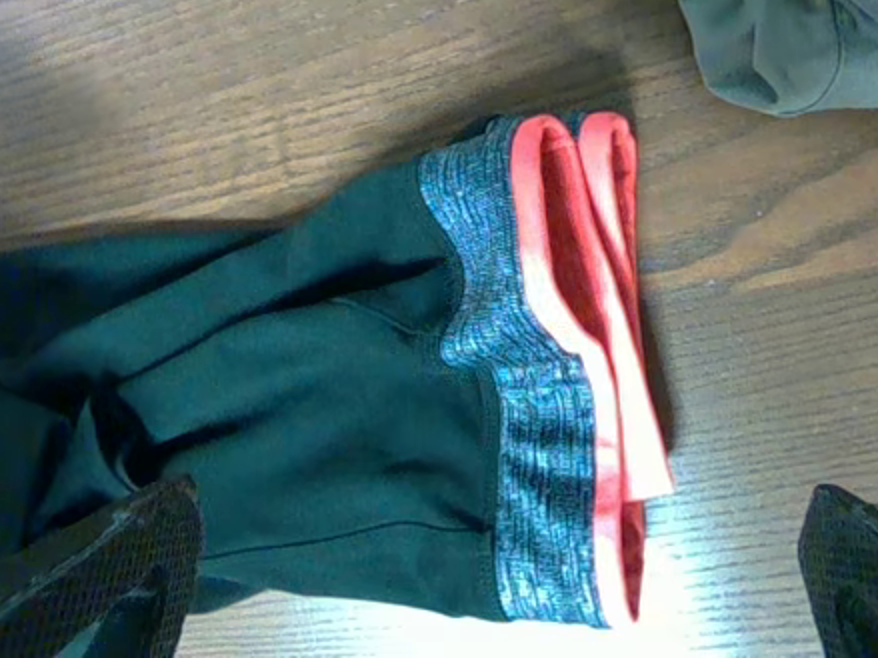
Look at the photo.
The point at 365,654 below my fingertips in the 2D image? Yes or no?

yes

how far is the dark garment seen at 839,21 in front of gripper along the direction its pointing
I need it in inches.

about 5.6 in

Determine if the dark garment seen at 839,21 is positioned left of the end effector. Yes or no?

no

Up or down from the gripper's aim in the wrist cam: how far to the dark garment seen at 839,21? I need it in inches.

2.6 in up

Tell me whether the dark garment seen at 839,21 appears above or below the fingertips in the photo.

above

